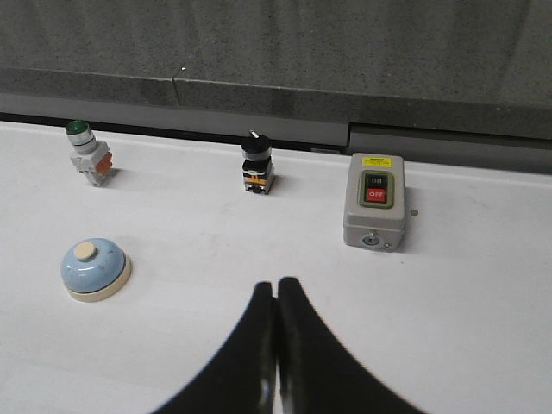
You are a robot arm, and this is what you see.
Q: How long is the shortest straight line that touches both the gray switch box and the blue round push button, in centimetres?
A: 21.7 centimetres.
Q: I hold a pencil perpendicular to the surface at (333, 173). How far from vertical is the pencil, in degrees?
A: 0°.
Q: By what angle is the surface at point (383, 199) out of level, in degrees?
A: 1°.
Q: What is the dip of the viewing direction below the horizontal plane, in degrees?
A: 45°.
